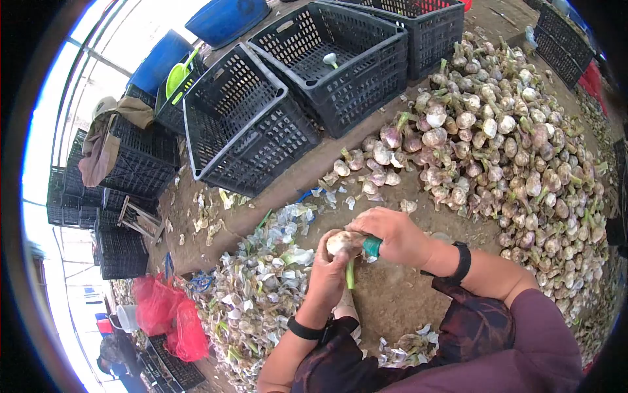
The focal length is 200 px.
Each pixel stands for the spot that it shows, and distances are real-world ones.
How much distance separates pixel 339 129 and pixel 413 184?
0.295 meters

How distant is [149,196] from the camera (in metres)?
0.743

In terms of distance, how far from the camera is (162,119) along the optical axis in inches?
23.80

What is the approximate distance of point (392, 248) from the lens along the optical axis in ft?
0.837

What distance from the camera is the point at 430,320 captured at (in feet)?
1.712

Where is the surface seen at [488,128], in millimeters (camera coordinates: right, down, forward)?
(405, -188, 381)

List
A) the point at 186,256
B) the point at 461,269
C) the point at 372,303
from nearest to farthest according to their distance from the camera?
1. the point at 461,269
2. the point at 372,303
3. the point at 186,256

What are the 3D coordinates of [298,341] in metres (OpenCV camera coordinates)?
(-0.055, 0.229, 0.266)

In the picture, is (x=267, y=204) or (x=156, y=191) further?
(x=156, y=191)

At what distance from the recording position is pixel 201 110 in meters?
0.590

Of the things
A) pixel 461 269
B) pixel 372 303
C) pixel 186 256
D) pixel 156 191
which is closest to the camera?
pixel 461 269

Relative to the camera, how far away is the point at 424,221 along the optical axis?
58.8cm

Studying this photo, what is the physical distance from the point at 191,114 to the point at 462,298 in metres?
0.857

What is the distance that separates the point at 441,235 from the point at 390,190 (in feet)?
0.712

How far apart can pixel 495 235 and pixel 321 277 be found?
0.595 m

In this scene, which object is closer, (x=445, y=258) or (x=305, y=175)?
(x=445, y=258)

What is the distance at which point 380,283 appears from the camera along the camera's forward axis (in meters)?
0.583

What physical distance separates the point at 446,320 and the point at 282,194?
55.1 centimetres

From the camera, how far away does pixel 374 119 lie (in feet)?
1.905

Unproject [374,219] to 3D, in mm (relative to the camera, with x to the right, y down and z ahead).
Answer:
(58, 25, 271)

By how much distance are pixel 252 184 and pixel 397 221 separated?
44.1cm

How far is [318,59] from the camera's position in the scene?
620mm
